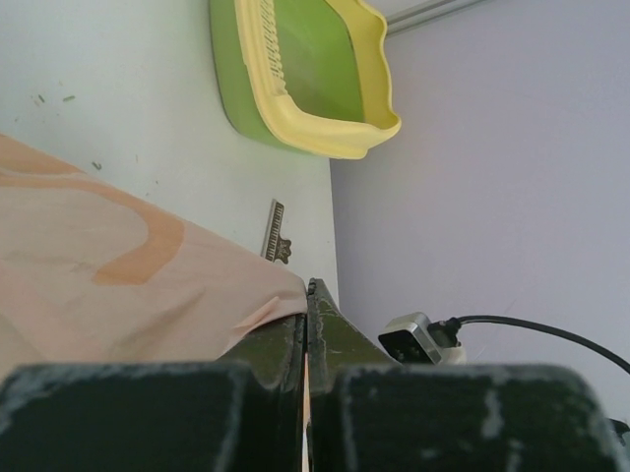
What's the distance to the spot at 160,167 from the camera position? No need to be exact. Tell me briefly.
It's 18 inches away.
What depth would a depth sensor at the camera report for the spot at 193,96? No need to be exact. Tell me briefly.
Its depth is about 21 inches.
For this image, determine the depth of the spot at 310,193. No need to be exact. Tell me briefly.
Approximately 30 inches.
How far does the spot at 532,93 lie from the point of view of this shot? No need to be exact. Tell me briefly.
29 inches.
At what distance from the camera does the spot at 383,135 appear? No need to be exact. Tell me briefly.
Approximately 28 inches.
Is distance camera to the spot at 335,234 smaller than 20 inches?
No
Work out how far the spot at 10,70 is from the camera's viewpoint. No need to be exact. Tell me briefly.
That's 13 inches.
